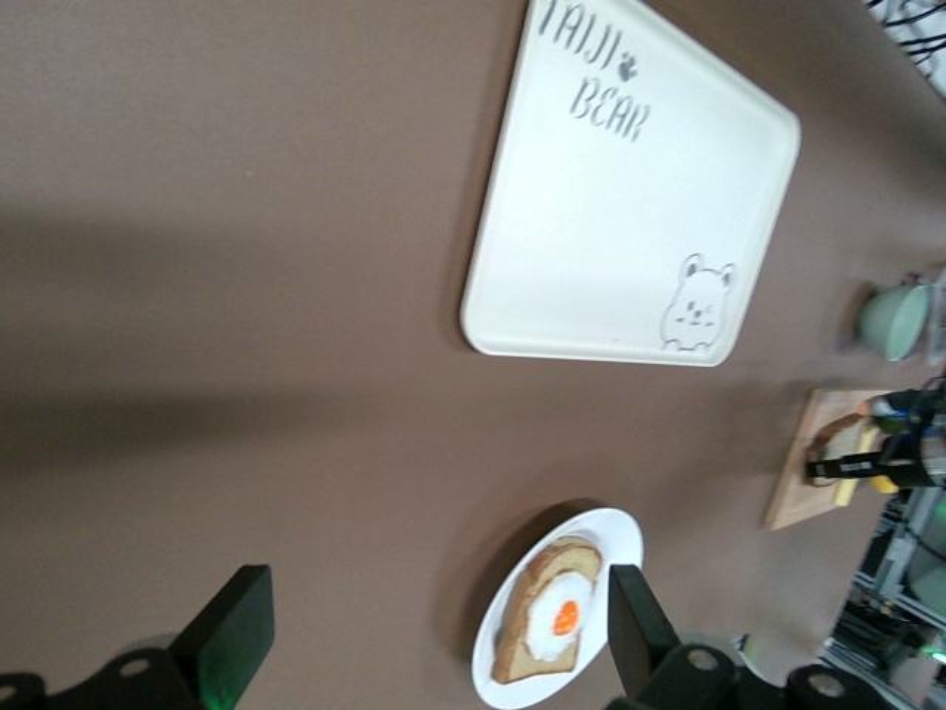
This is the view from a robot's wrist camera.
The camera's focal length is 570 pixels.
(1) Give the lateral move that would center the gripper on the egg slice. Use a full sentence.
Solution: The left-right offset of the egg slice with respect to the end effector is 8.9 centimeters to the right.
(2) Give the lateral move that would center the gripper on the white plate at x=609, y=528. Use a full sentence.
Solution: The left-right offset of the white plate at x=609, y=528 with respect to the end effector is 14.2 centimeters to the right.
(3) fingertips to the white plate at x=609, y=528, forward component along the gripper's pointing direction only? Use a full sentence.
Solution: Depth-wise, along the approach, the white plate at x=609, y=528 lies in front of the fingers by 40.1 centimeters.
